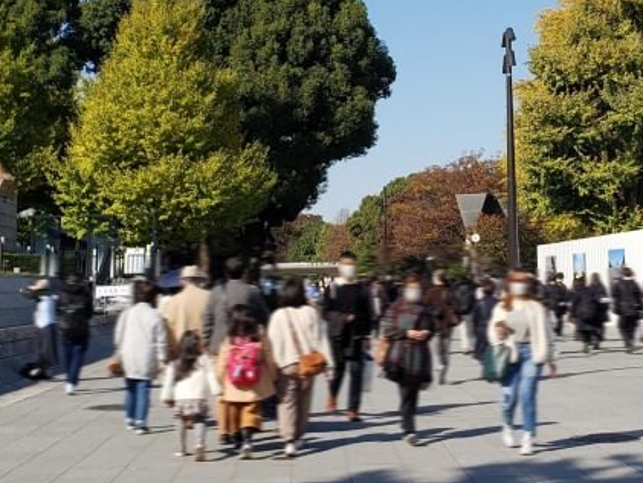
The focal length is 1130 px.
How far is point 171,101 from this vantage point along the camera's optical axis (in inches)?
1715

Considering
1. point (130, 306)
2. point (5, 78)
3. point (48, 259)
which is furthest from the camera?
point (5, 78)

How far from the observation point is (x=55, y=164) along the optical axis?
46.0 metres

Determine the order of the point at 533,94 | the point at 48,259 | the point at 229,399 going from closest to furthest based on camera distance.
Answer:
1. the point at 229,399
2. the point at 48,259
3. the point at 533,94

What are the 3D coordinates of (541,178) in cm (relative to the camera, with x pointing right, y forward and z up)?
(757, 3855, 218)

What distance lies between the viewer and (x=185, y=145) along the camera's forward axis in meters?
43.8

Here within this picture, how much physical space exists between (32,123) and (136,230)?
892 centimetres

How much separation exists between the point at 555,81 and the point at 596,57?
5.32ft

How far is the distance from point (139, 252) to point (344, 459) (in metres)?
41.4

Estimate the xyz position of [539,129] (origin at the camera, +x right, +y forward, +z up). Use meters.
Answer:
(7.42, 38.05, 3.82)

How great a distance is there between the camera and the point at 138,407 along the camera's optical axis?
11.4 meters

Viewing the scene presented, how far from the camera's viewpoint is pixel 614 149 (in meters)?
38.6

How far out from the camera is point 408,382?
33.2ft

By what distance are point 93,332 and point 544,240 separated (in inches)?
1123

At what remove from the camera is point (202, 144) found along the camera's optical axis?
43.8m

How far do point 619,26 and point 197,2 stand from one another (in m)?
18.3

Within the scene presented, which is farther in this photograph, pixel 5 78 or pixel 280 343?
pixel 5 78

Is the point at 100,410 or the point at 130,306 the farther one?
the point at 100,410

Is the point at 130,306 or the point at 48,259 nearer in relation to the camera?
the point at 130,306

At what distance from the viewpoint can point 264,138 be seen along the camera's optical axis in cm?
5107

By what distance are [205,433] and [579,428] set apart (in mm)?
3683

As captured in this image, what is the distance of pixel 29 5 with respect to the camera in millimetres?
53214

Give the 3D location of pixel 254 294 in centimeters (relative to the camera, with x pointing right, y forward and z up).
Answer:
(-66, 1119, -52)
